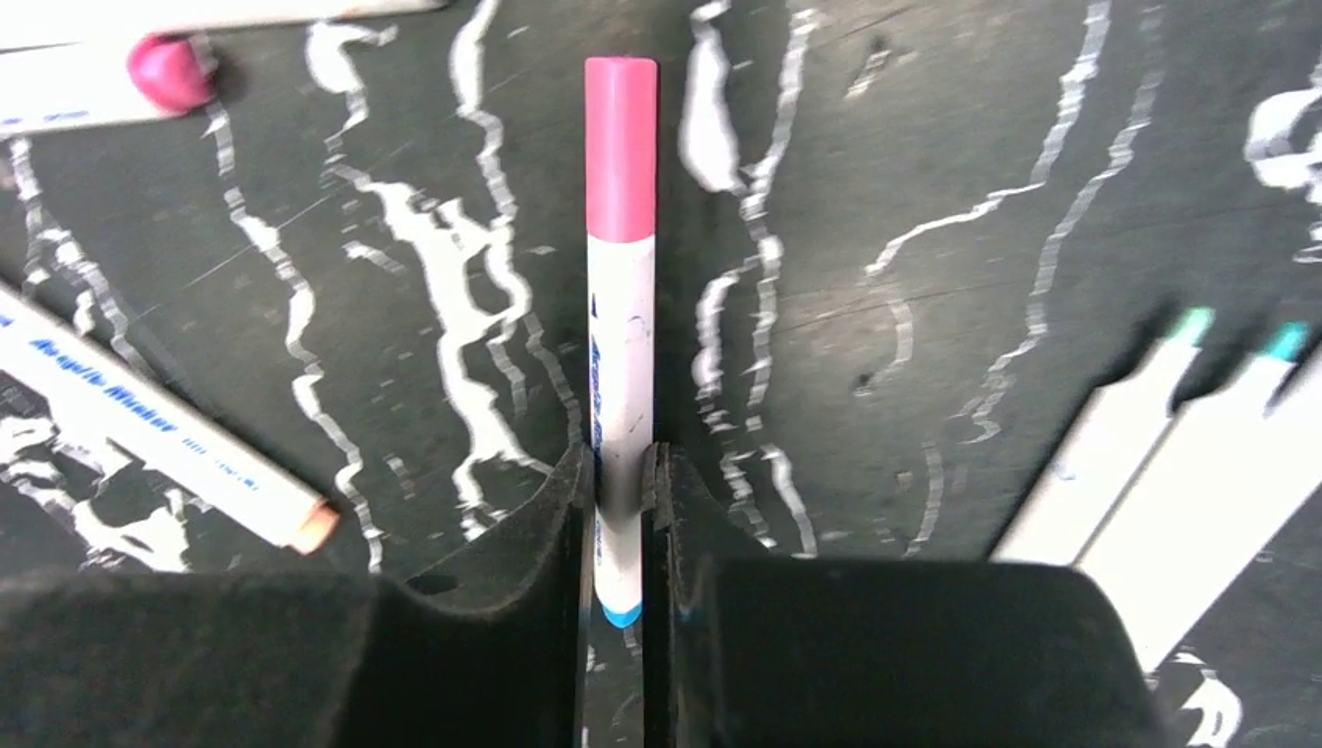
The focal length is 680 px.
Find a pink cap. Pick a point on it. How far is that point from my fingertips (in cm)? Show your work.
Where the fingertips would meet: pixel (624, 459), depth ≈ 14.9 cm
Pink cap: pixel (618, 77), depth ≈ 10.9 cm
Forward = object depth − fingertip depth = 10.9 − 14.9 = -4.0 cm
Right of the fingertips ≈ 0.1 cm
Down from the fingertips ≈ -6.6 cm
Straight-line distance = √(forward² + right² + down²) = √((-4.0)² + 0.1² + (-6.6)²) = 7.7 cm
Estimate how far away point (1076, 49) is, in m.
0.112
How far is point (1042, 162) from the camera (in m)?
0.120
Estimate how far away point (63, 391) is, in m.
0.145
